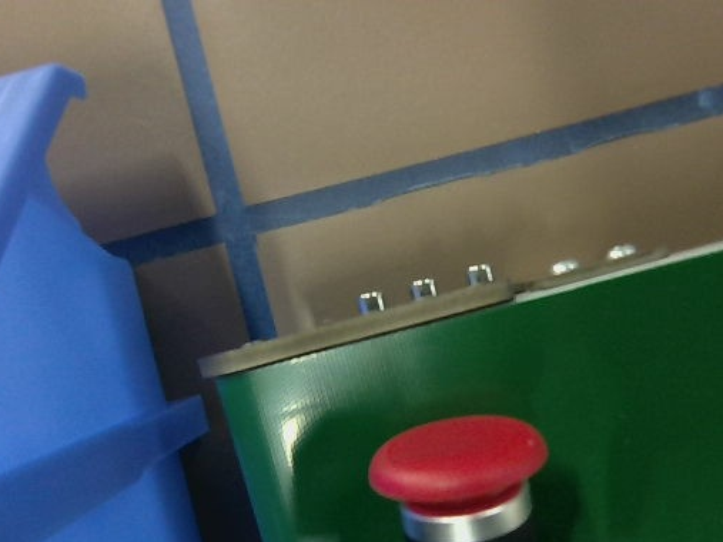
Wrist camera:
Prompt: The length of the red-capped button is what? Report lengths in inches.
Response: It's about 1.7 inches long.

Prompt: What depth does the camera see the red-capped button at? Report lengths in inches.
Response: 5.9 inches, roughly.

